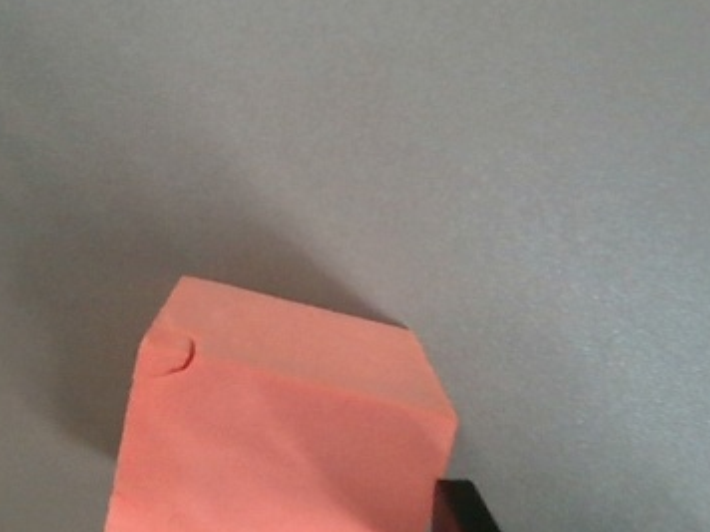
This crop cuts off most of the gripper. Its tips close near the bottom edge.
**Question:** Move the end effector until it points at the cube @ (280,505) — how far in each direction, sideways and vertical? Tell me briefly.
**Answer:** 0.015 m right and 0.009 m up, then it's aligned.

